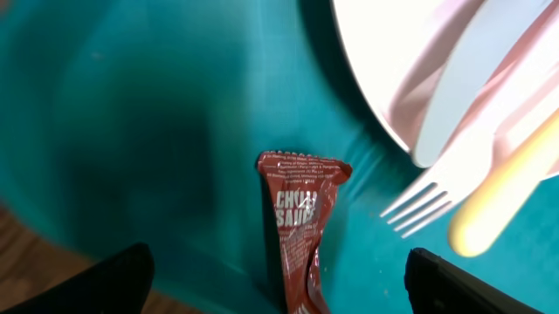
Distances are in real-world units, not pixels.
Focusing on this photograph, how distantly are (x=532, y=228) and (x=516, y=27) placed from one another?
130 millimetres

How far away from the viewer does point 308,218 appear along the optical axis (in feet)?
0.354

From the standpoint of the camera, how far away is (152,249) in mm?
113

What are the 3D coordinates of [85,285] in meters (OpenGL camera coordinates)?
(-0.045, -0.029, -0.064)

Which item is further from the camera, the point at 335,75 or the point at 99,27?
the point at 335,75

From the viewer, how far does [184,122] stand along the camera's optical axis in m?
0.103

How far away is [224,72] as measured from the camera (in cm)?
10.1

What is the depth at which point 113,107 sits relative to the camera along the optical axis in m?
0.096

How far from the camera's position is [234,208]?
0.389ft

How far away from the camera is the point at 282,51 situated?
0.103 metres

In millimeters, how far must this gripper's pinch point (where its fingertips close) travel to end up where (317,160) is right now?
38

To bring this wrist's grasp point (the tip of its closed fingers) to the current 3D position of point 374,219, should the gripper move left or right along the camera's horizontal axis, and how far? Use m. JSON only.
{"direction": "right", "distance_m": 0.047}

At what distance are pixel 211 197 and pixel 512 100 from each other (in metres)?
0.129

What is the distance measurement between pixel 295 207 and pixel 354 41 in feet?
0.203

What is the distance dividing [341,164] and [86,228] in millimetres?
98

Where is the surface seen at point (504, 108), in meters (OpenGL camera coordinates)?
(0.091, 0.020, -0.114)

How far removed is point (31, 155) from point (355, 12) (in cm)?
11.8

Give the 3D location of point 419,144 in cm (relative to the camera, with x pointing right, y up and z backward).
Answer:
(5.2, 0.5, -10.5)

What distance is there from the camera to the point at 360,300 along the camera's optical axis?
0.508ft

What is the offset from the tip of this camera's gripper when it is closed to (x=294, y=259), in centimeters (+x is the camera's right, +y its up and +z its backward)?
(0.7, -0.7, -1.7)

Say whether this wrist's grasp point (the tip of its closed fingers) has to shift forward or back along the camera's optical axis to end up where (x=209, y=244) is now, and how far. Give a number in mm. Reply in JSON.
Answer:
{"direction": "forward", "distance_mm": 26}

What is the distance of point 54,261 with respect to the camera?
11.0 cm

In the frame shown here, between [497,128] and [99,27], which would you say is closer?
[99,27]

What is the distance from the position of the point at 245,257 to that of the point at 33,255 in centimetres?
8.2

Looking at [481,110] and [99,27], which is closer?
[99,27]
